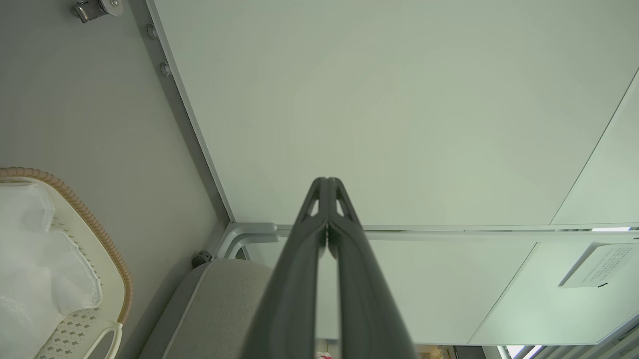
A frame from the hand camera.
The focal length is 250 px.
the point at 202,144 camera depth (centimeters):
74.0
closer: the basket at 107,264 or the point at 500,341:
basket at 107,264
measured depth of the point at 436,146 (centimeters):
66.9
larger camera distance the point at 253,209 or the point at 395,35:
point at 253,209
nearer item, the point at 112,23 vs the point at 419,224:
point at 112,23
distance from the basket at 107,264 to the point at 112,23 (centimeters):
50.6
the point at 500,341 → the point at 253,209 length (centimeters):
155.3
